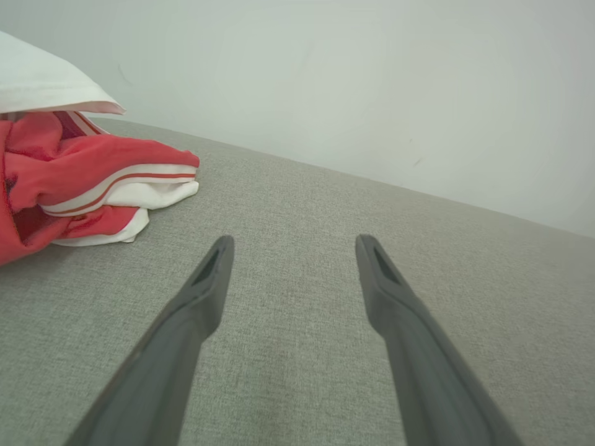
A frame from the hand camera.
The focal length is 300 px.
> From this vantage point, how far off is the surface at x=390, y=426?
6.6 inches
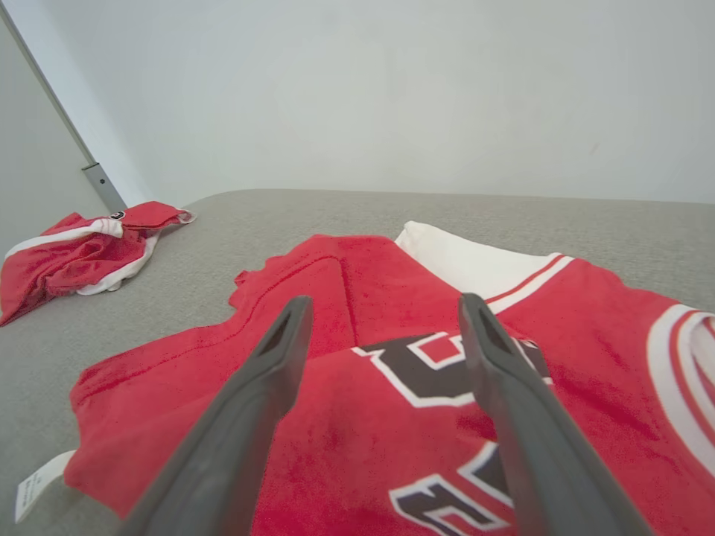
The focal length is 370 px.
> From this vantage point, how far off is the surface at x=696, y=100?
14.1 inches
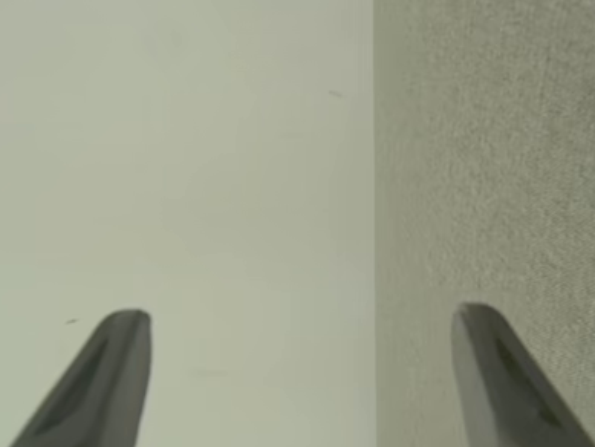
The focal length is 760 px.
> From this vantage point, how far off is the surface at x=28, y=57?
22.5 inches
